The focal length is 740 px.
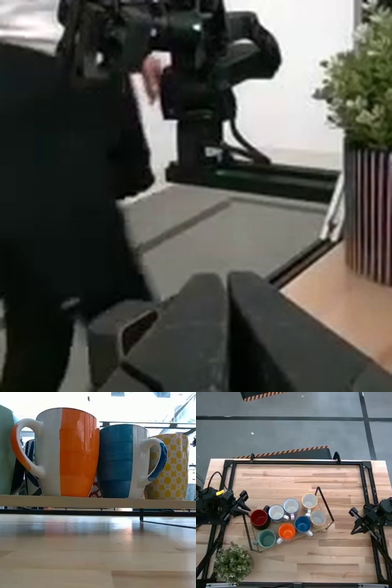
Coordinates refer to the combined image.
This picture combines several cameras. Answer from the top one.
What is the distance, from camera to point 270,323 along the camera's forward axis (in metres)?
0.087

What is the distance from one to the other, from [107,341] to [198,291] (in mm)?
369

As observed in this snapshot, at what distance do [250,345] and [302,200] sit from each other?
31.73 inches

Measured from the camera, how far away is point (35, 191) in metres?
0.884

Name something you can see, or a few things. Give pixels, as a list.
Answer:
- person (21, 107)

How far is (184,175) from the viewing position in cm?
95.7

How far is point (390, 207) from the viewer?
0.607m

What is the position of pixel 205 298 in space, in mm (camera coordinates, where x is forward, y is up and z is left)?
(95, -13, -1)

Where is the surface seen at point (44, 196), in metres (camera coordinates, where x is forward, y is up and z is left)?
(0.885, 0.000, 0.185)

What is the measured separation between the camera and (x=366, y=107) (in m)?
0.599

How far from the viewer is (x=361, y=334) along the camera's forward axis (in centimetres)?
55.1

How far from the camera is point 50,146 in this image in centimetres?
88.9

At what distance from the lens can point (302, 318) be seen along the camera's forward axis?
8.8 cm
